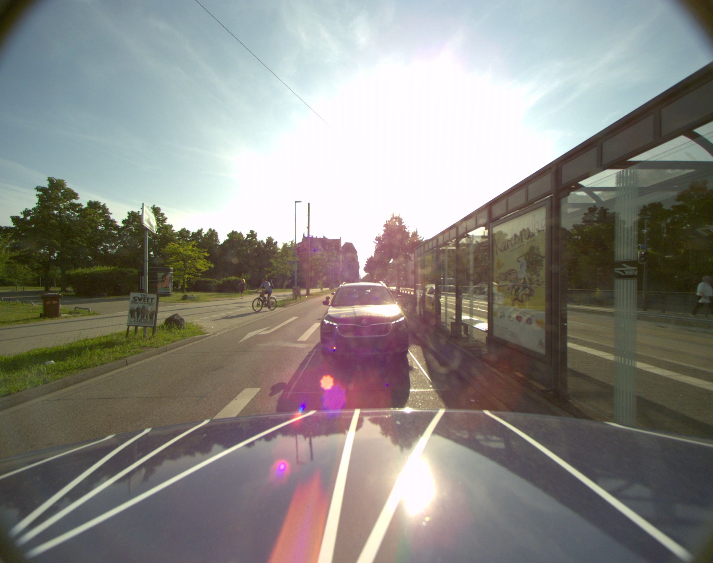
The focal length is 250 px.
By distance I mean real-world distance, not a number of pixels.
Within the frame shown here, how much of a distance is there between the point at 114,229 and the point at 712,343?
5784 centimetres

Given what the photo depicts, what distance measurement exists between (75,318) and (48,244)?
29.2 m

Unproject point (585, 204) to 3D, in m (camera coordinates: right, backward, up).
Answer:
(2.38, -2.62, 0.83)

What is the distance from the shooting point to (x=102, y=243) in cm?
3738

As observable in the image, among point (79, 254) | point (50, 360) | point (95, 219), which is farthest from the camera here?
point (95, 219)

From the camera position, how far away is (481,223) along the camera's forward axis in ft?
14.0

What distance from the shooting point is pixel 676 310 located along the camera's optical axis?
1101 centimetres

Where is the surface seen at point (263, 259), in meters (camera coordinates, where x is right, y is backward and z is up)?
(-21.43, -57.03, 5.59)

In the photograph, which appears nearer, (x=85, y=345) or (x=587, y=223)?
(x=587, y=223)

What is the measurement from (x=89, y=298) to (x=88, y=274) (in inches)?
88.4

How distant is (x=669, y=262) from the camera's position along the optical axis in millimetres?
23804

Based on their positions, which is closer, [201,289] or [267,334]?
[267,334]

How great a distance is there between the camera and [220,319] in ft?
36.4

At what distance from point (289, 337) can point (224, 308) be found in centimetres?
942

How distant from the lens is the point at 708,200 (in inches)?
109

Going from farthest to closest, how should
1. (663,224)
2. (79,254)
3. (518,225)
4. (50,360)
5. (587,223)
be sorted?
(79,254) → (663,224) → (50,360) → (587,223) → (518,225)

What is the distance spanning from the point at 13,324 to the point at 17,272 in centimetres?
5245

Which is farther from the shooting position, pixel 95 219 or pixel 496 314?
pixel 95 219

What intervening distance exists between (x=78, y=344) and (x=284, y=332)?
15.9 ft

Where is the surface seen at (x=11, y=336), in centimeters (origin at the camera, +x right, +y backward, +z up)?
(-958, -692, -145)

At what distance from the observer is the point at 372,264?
34312mm

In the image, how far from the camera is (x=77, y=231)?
30037 mm

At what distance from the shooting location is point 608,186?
209 centimetres
